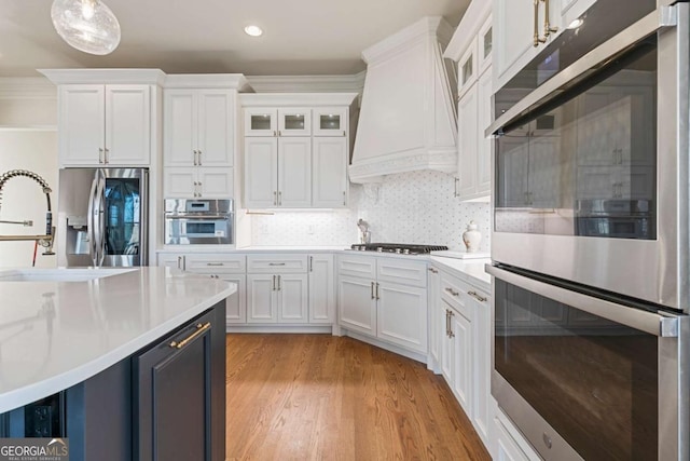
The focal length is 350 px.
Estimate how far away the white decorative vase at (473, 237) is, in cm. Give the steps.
Edges: (467, 224), (477, 252)
Physical span ≈ 22.6 cm
Apparent span = √((477 - 467)² + (252 - 224)²) = 30 px
Depth = focal length × physical span / apparent span = 350 × 22.6 / 30 = 263.7 cm
